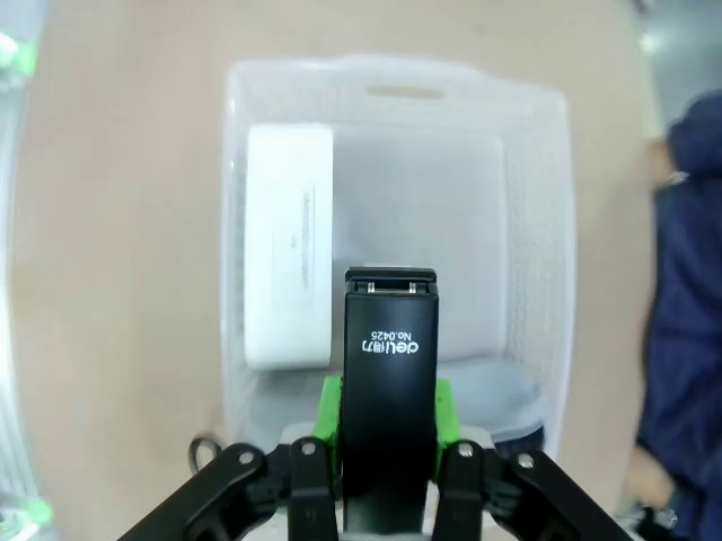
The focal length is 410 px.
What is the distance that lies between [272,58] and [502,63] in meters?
0.192

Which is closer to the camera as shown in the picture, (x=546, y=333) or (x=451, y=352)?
(x=546, y=333)

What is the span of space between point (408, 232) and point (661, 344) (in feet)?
0.931

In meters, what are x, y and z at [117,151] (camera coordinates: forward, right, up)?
(0.269, -0.190, 0.100)

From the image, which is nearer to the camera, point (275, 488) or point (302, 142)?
point (275, 488)

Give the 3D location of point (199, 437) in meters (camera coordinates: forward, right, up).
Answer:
(0.280, -0.124, -0.121)

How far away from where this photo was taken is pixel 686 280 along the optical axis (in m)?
0.303

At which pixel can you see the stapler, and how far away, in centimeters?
(390, 349), 11.3 centimeters

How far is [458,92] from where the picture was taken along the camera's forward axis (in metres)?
0.239

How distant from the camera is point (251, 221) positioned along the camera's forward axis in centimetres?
21.4

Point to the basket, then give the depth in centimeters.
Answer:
[539,225], 26.3 centimeters

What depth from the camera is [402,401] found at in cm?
11.3

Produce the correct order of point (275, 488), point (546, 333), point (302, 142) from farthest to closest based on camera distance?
point (546, 333) > point (302, 142) > point (275, 488)

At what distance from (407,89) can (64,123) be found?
0.917 ft

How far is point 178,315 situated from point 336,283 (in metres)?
0.120

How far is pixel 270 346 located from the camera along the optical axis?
21.8 centimetres

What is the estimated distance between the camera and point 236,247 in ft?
0.708

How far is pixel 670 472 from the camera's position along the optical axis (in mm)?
350

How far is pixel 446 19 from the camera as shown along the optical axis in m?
0.296
